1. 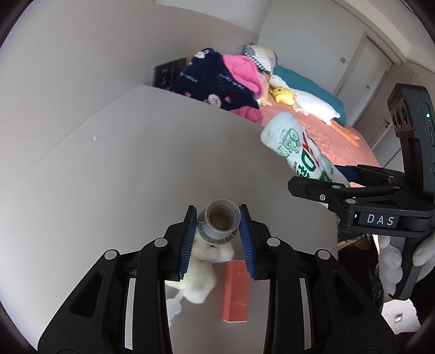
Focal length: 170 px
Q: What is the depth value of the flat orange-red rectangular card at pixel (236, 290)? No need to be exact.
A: 13 cm
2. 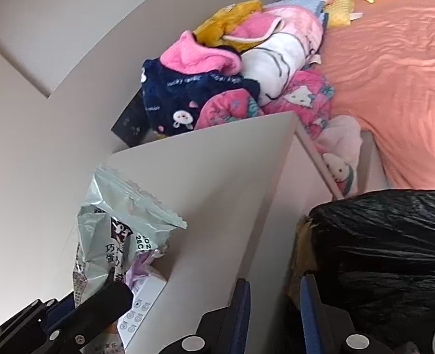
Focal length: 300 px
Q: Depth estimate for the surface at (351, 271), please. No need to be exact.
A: 41 cm
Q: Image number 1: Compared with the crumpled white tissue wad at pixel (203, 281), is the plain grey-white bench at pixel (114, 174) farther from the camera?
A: yep
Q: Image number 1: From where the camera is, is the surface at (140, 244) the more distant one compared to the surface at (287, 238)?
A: nope
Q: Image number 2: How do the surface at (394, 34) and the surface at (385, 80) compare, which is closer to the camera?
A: the surface at (385, 80)
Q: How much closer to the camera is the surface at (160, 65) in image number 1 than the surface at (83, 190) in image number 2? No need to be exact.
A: 27 cm
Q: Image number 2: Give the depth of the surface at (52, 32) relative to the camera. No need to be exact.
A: 57 cm
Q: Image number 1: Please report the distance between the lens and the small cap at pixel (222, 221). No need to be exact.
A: 12 cm
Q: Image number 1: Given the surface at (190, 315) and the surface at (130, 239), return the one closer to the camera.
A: the surface at (190, 315)
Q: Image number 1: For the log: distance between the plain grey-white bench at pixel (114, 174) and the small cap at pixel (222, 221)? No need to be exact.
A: 16 cm
